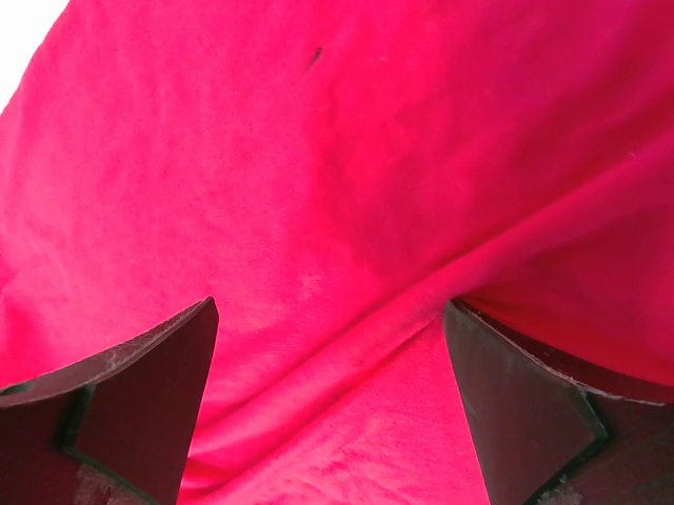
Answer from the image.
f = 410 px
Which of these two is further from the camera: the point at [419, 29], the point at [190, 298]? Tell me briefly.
The point at [190, 298] is more distant.

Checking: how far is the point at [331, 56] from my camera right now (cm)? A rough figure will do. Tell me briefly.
Roughly 14cm from the viewpoint.

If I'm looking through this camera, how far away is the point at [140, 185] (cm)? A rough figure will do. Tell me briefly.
22cm or so.

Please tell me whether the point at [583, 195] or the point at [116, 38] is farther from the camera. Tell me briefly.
The point at [116, 38] is further.

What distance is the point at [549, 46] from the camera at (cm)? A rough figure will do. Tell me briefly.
It's 11cm away.

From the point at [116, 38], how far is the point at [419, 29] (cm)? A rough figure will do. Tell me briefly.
The distance is about 15cm.

